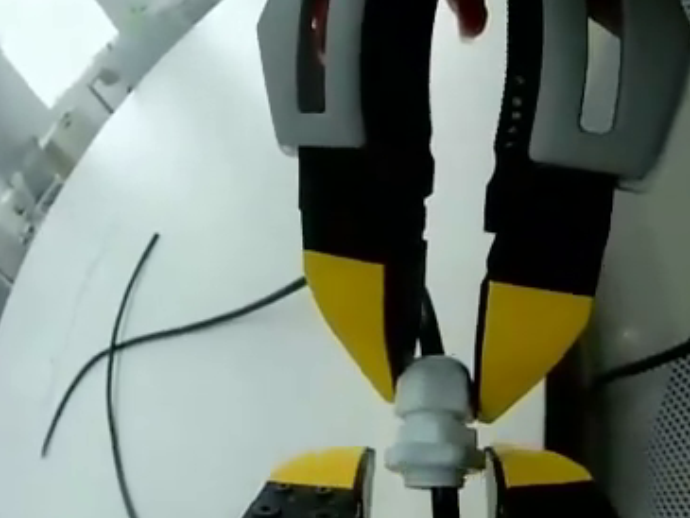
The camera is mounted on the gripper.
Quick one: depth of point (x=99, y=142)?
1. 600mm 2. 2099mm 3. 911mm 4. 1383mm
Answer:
3
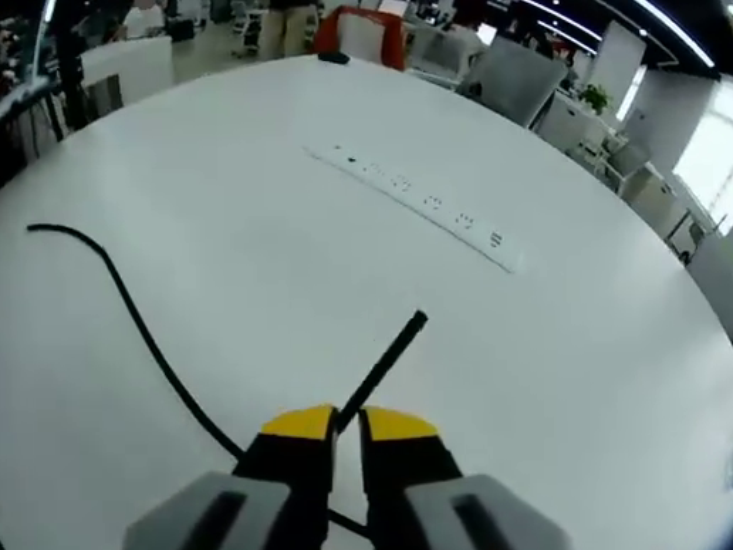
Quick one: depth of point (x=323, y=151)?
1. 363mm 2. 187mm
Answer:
1
